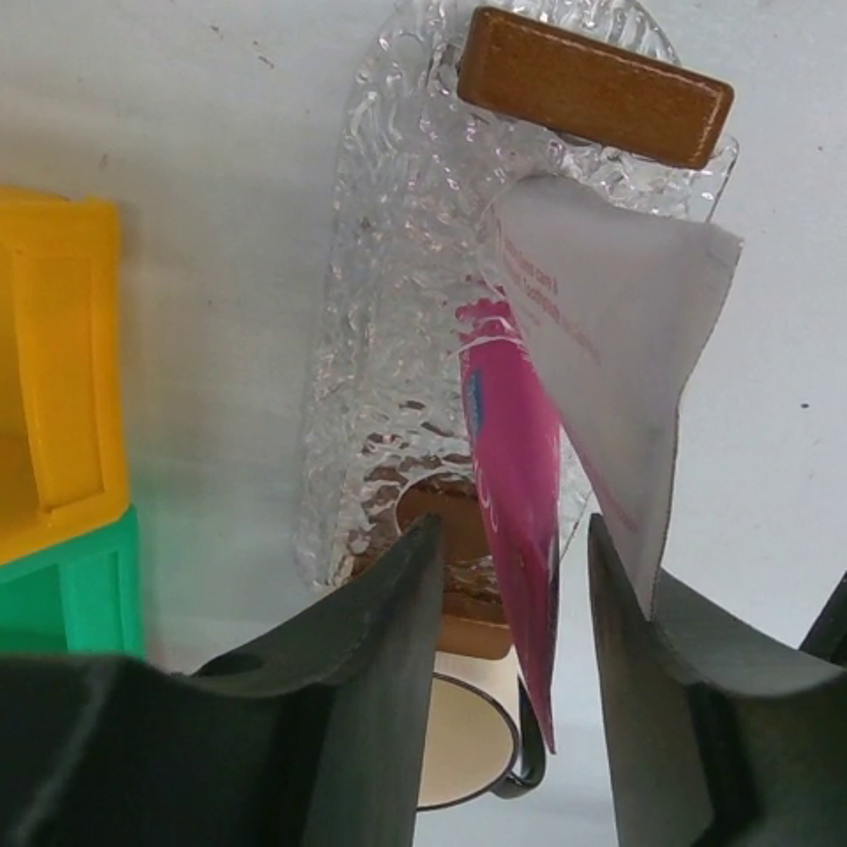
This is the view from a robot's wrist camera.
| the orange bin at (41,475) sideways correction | 160 millimetres left |
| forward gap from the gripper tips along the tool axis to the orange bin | 53 millimetres |
